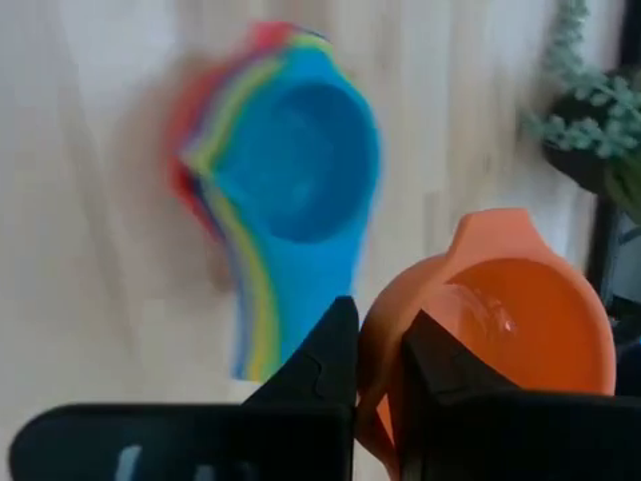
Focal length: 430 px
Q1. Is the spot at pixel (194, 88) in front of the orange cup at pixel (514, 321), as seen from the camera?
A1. no

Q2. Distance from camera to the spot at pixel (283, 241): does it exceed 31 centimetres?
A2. no

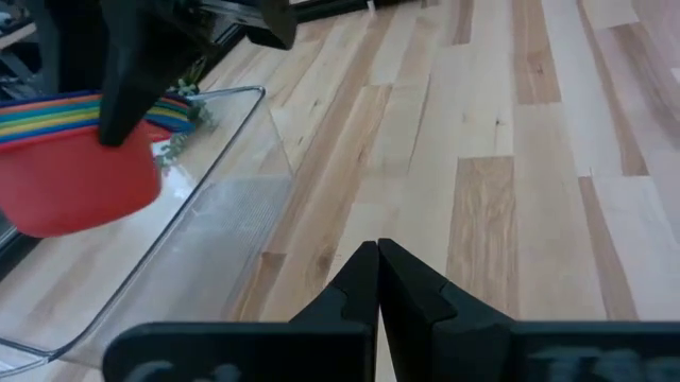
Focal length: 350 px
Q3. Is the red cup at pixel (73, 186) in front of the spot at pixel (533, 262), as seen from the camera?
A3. yes

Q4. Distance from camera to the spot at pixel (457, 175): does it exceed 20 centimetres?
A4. yes

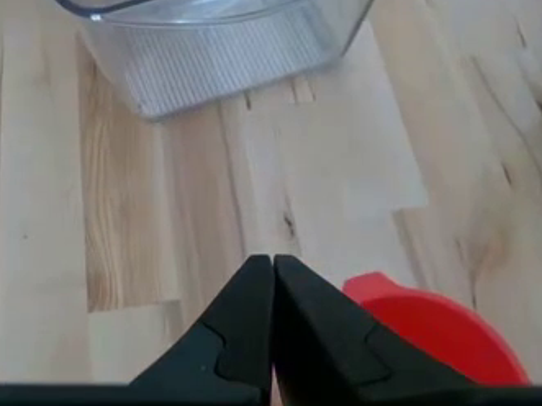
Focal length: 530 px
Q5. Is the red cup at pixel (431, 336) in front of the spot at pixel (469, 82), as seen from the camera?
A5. yes

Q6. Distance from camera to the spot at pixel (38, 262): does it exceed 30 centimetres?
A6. no

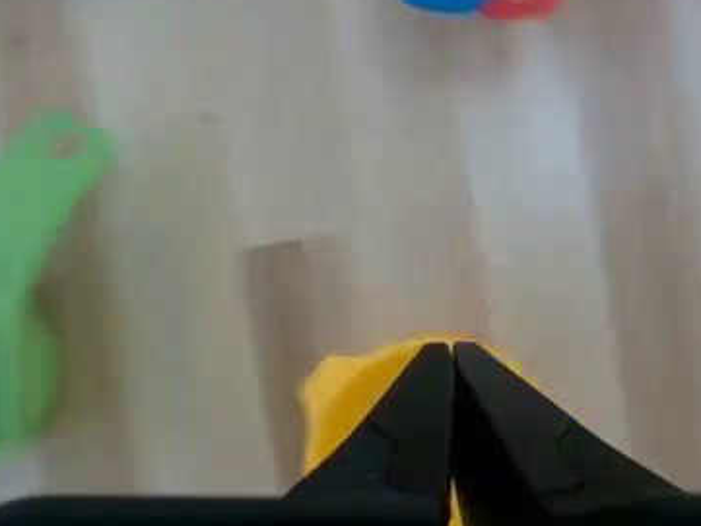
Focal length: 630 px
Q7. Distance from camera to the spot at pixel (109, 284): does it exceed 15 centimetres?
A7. yes

